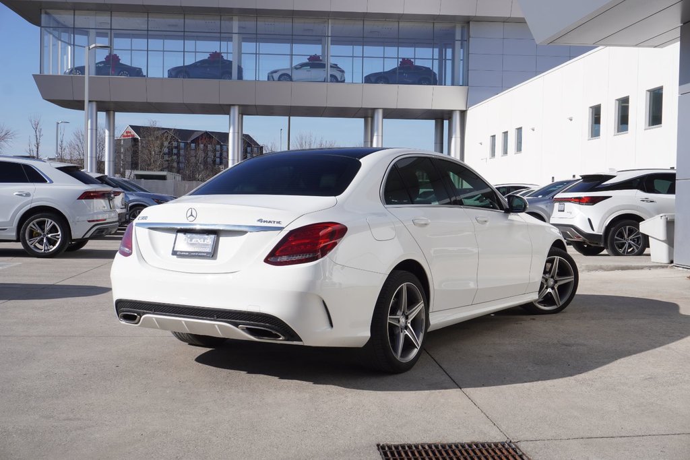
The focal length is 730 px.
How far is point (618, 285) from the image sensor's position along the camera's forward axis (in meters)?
9.69

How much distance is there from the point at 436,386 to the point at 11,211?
9857 millimetres

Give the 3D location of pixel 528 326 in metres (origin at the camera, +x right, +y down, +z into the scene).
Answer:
(1.70, 0.89, 6.71)

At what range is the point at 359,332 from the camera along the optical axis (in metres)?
4.51

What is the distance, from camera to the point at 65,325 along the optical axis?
6484 millimetres

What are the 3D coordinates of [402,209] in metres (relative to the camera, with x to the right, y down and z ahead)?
(0.40, -0.14, 5.04)

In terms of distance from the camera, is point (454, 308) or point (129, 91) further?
point (129, 91)

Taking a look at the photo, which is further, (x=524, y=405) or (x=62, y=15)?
(x=62, y=15)

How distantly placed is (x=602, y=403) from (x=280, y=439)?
1964 mm

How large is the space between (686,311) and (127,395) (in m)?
5.81

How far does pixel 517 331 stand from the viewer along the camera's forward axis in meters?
6.45

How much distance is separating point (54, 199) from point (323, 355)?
8.35m

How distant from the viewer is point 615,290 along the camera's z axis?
9180 mm

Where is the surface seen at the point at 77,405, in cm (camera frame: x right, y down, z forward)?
(-153, 101, 417)

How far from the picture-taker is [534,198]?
16281 millimetres

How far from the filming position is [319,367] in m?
5.12

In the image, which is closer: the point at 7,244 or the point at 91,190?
the point at 91,190

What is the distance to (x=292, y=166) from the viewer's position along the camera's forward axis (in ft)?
17.2

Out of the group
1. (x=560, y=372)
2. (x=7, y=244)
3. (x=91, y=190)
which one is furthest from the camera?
(x=7, y=244)

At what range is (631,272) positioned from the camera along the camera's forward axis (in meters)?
11.3

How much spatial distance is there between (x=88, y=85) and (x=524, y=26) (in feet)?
78.2

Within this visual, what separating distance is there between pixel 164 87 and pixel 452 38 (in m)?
16.1

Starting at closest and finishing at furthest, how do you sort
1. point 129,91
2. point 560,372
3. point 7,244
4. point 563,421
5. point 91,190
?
point 563,421 → point 560,372 → point 91,190 → point 7,244 → point 129,91
